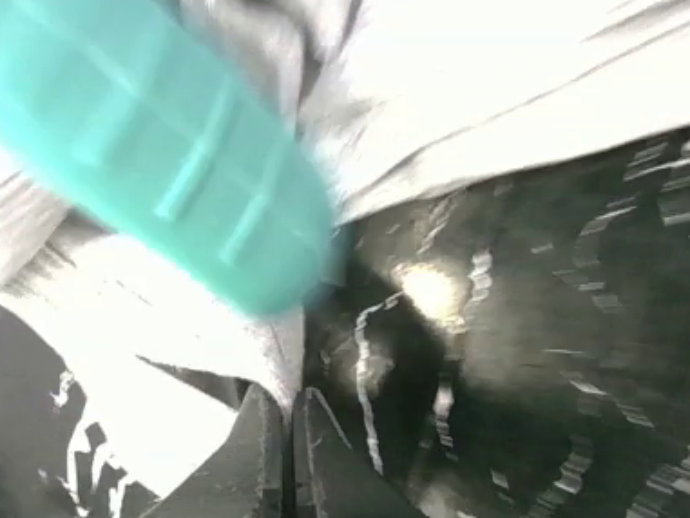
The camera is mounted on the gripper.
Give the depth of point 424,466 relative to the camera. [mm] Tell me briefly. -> It's roughly 167 mm from the lens.
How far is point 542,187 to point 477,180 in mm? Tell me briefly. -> Estimated: 14 mm.
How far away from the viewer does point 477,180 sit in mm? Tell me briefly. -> Around 164 mm.
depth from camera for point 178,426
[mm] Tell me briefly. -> Roughly 180 mm.
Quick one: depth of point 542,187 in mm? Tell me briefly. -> About 162 mm.
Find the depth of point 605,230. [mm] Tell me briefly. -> 155 mm, roughly.
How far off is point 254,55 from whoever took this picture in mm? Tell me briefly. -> Maybe 165 mm.
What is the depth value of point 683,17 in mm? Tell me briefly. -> Approximately 144 mm.
